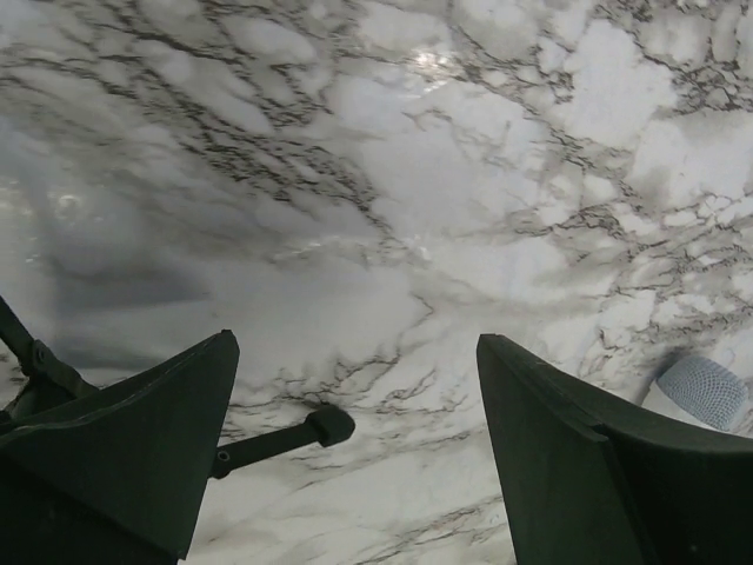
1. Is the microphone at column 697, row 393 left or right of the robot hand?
right
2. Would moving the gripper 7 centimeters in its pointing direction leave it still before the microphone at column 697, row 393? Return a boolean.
false
